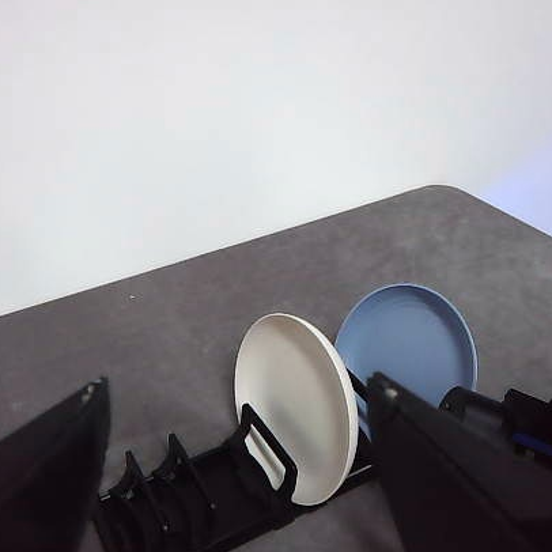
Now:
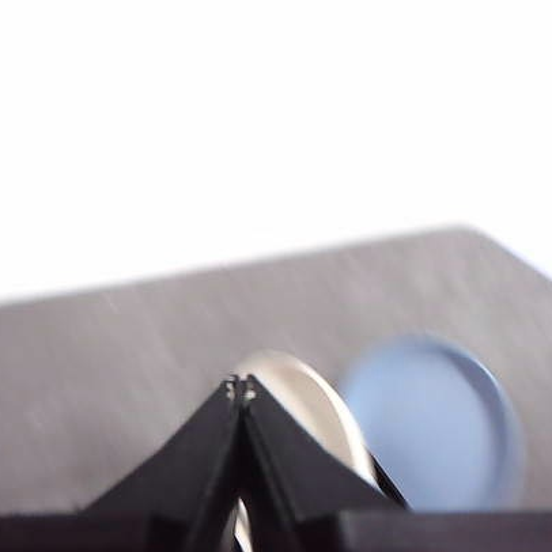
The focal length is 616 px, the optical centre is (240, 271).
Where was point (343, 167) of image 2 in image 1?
[320, 146]
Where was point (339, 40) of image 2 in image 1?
[299, 34]
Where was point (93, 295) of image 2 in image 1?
[112, 288]
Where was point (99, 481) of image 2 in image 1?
[141, 439]
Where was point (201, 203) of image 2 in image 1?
[197, 195]
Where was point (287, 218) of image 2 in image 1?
[276, 198]
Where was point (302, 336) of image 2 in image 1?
[300, 300]
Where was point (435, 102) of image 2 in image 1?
[396, 76]
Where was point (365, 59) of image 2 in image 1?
[325, 47]
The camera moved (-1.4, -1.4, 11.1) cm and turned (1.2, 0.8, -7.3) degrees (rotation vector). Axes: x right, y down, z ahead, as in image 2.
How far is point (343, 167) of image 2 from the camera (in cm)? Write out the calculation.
Same point in image 1: (320, 146)
Lens distortion: small
Without the rotation = (320, 146) rotated by (-1.2, -0.8, 7.3) degrees = (325, 170)
Disparity in x = 325 - 343 = -18 px
Pixels from centre = 325 - 240 = 85 px
Depth = (focal length * move right - pixels from centre * move ahead) / disparity = (616 * (-1.4) - 85 * 11.1) / (-18) = (-862.4 - 943.5) / (-18) = -1805.9 / (-18) = 100.3 cm
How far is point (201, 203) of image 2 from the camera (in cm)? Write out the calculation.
Same point in image 1: (197, 195)
Lens distortion: small
Without the rotation = (197, 195) rotated by (-1.2, -0.8, 7.3) degrees = (198, 203)
Disparity in x = 198 - 201 = -3 px, too small to triangulate
Depth by eye ~ 90.9 cm
